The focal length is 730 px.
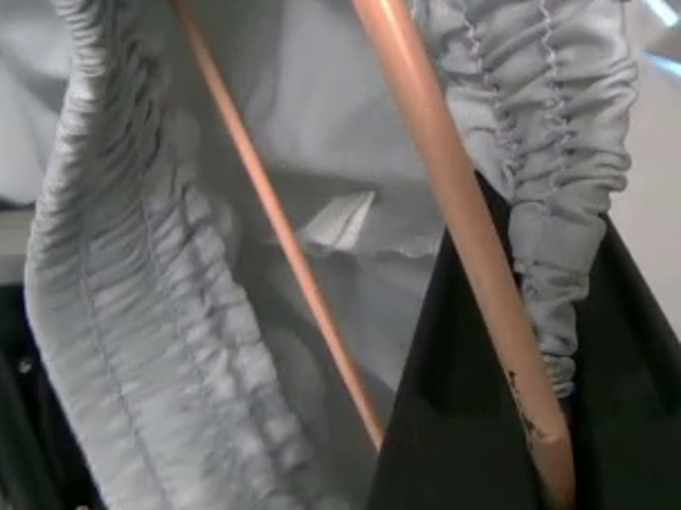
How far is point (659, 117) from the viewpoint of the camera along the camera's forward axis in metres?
1.291

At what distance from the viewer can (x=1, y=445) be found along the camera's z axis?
0.346 m

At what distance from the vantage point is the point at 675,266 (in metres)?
1.232

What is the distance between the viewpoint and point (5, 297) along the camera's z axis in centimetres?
77.5
